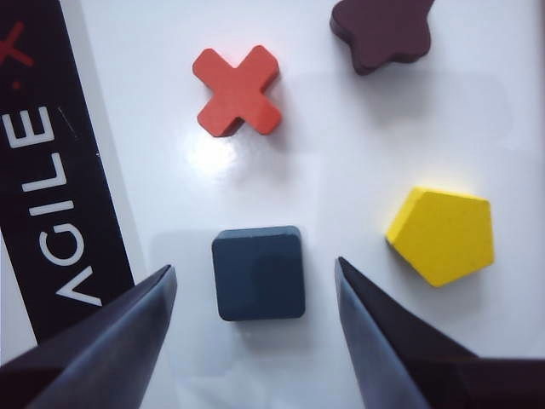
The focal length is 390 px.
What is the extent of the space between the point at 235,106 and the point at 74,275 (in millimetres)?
133

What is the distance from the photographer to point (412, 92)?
13.8 cm

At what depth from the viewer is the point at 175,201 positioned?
0.500ft

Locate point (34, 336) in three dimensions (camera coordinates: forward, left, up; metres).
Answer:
(0.208, 0.130, -0.072)

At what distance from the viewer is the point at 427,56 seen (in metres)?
0.14

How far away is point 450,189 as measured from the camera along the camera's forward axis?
0.14 meters

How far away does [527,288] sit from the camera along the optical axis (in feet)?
0.46

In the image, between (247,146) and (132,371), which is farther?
(247,146)

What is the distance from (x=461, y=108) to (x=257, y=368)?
12.7 centimetres

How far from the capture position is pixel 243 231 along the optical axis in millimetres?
148

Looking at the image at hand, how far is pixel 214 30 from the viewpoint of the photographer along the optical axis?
141 millimetres

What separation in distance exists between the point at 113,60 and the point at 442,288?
0.491ft

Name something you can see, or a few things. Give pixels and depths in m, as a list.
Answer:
- yellow pentagon (442, 235): 0.134 m
- brown star block (381, 32): 0.126 m
- red cross (237, 90): 0.132 m

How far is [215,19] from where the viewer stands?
0.14m

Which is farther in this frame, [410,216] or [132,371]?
[410,216]

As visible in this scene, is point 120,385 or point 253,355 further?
point 253,355

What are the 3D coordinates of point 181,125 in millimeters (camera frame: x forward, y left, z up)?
(148, 36, 30)

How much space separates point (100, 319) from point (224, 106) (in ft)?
0.26
